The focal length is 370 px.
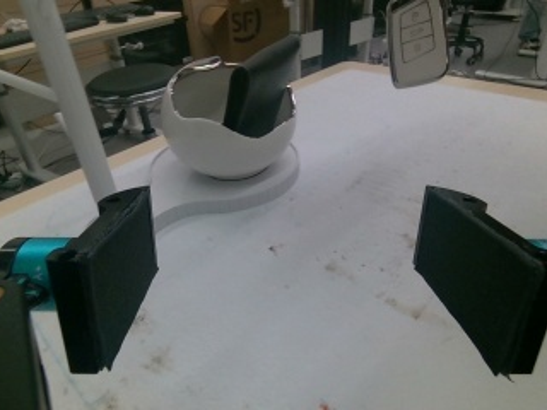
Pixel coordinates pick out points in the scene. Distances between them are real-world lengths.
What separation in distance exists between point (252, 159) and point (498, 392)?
248mm

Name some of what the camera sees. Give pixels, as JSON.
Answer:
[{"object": "key fob", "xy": [417, 41]}]

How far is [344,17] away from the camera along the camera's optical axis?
1.964m

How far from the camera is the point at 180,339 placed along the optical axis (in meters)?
0.244

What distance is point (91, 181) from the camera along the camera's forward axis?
290mm

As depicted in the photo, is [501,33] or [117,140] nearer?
[117,140]

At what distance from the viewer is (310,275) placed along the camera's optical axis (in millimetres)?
287

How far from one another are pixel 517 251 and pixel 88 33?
5.204ft

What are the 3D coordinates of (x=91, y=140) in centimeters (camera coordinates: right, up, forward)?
(-13.9, 4.9, 27.5)

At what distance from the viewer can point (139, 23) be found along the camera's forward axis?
1441mm

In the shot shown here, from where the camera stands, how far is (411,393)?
0.211 metres

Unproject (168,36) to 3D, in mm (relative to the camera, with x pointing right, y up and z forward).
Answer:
(-793, 1266, 2739)

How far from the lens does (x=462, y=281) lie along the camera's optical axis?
0.089 metres

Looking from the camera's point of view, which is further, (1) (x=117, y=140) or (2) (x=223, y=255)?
(1) (x=117, y=140)

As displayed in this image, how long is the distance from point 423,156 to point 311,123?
15.9 centimetres

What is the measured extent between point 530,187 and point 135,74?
1.215 m

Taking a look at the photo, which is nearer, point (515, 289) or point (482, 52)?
point (515, 289)

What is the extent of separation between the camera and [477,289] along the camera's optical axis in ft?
0.274
